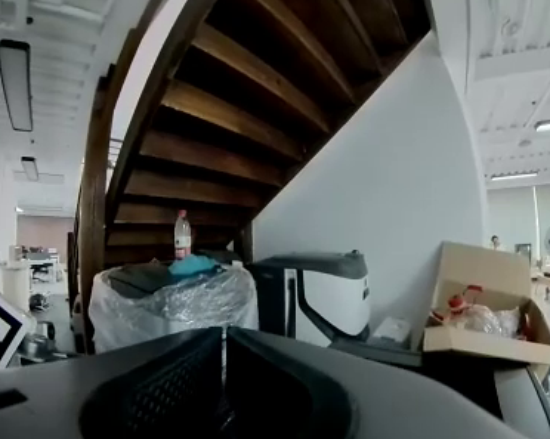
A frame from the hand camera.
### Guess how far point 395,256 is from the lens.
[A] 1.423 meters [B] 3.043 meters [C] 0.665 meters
A

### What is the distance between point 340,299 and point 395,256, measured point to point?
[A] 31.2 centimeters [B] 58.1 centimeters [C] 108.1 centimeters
B

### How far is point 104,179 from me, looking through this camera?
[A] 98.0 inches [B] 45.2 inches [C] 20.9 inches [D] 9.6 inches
B

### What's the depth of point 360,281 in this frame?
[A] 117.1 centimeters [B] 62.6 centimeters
A

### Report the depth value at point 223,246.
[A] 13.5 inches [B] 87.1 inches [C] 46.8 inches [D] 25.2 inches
B

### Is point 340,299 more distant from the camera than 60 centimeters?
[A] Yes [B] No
A

